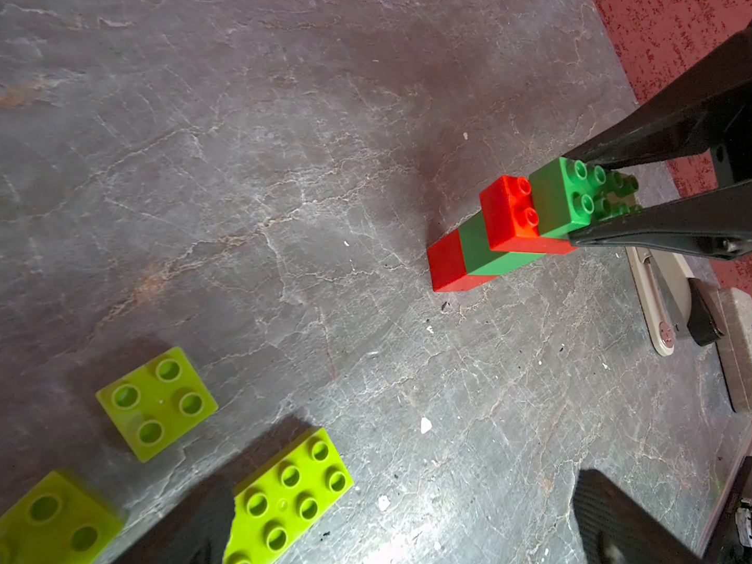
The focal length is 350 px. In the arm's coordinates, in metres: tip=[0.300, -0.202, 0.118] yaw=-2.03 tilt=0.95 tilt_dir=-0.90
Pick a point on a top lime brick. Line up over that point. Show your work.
Top lime brick: at (288, 494)
Where the gripper would land: (309, 465)
Gap right in the picture ≈ -0.008 m
Gap up in the picture ≈ -0.011 m
Picture right, in the arm's axes = (cos(yaw), sin(yaw)) = (cos(-2.03), sin(-2.03)) = (-0.443, -0.896)
Picture up, in the arm's axes = (-sin(yaw), cos(yaw)) = (0.896, -0.443)
Move = gap right · picture right + gap up · picture up = -0.008 · (-0.443, -0.896) + (-0.011) · (0.896, -0.443) = (-0.006, 0.012) m
Goal = tip + move = (0.300, -0.202) + (-0.006, 0.012) = (0.294, -0.190) m
Length of the move = √((-0.006)² + 0.012²) = 0.013 m
Lined up to begin with (within 0.02 m)? 0.013 < 0.02, so yes
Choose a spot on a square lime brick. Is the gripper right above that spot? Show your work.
Square lime brick: at (159, 400)
Where the gripper would land: (309, 465)
Gap right in the picture ≈ -0.064 m
Gap up in the picture ≈ 0.026 m
Picture right, in the arm's axes = (cos(yaw), sin(yaw)) = (cos(-2.03), sin(-2.03)) = (-0.443, -0.896)
Picture up, in the arm's axes = (-sin(yaw), cos(yaw)) = (0.896, -0.443)
Move = gap right · picture right + gap up · picture up = -0.064 · (-0.443, -0.896) + 0.026 · (0.896, -0.443) = (0.052, 0.046) m
Goal = tip + move = (0.300, -0.202) + (0.052, 0.046) = (0.352, -0.156) m
Length of the move = √(0.052² + 0.046²) = 0.069 m
Lined up (within 0.02 m)? 0.069 ≥ 0.02, so no
